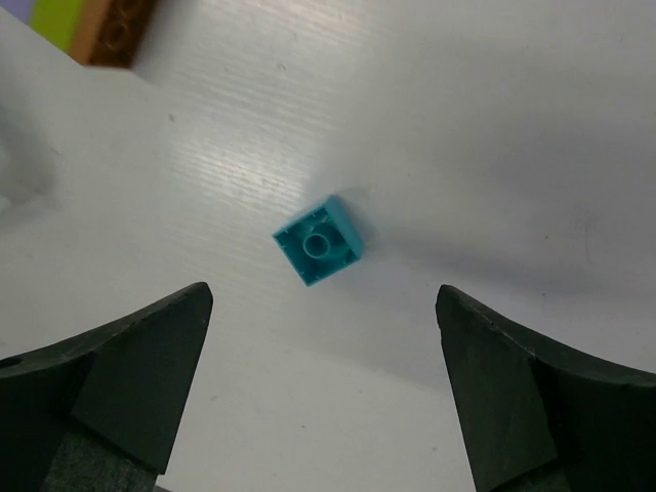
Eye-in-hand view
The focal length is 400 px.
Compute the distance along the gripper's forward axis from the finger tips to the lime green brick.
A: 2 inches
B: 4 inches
B
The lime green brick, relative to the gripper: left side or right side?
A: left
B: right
A
